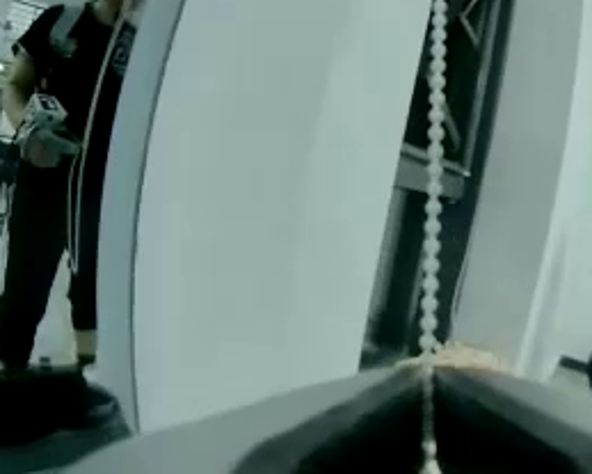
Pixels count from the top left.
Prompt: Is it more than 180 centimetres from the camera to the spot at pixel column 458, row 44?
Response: no

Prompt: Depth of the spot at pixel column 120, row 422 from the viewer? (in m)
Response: 0.596 metres

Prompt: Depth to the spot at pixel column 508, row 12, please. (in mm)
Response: 733 millimetres

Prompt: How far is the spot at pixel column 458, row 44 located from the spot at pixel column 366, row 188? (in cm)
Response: 89.9 centimetres

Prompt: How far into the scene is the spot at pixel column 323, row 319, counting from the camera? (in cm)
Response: 24.4 centimetres

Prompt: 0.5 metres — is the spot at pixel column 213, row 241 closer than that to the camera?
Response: yes

